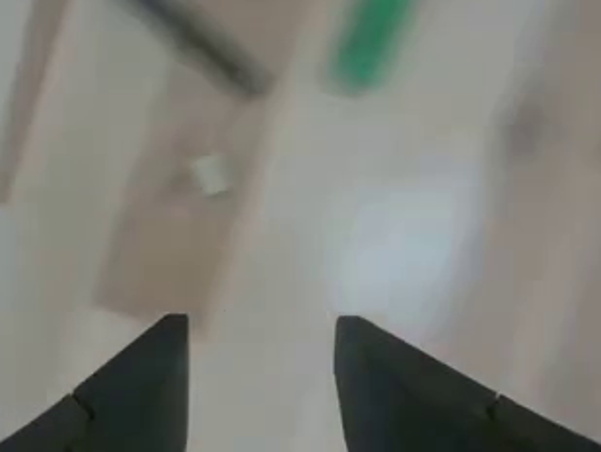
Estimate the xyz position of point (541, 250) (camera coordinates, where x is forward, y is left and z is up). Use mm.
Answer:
(271, -95, -10)

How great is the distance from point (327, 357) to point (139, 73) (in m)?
0.14

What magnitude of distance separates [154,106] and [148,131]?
1.0 centimetres

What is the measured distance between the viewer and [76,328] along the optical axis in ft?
0.79

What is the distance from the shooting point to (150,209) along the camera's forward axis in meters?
0.24

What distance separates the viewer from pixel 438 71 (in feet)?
0.86

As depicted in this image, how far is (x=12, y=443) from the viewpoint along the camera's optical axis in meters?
0.06

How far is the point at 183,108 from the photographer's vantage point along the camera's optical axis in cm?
24.6

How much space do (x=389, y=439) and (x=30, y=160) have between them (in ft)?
0.65

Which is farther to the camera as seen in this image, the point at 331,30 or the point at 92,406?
the point at 331,30

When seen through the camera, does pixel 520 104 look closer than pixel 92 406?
No

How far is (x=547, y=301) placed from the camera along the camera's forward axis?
0.890ft

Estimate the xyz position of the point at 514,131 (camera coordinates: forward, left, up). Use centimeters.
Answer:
(26.8, -8.4, 3.8)

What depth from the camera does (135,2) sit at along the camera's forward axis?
242 millimetres

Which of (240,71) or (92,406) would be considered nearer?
(92,406)

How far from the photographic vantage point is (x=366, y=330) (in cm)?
10.1

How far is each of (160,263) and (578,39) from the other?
0.19m

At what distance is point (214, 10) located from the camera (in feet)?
0.81

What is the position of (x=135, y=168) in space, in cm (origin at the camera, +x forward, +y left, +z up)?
(24.3, 6.5, 2.3)

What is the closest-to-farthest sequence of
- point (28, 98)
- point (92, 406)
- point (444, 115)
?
point (92, 406) → point (28, 98) → point (444, 115)

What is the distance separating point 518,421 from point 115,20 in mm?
219

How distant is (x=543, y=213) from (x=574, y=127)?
3.7cm

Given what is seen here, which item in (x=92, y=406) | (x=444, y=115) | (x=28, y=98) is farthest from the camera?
(x=444, y=115)
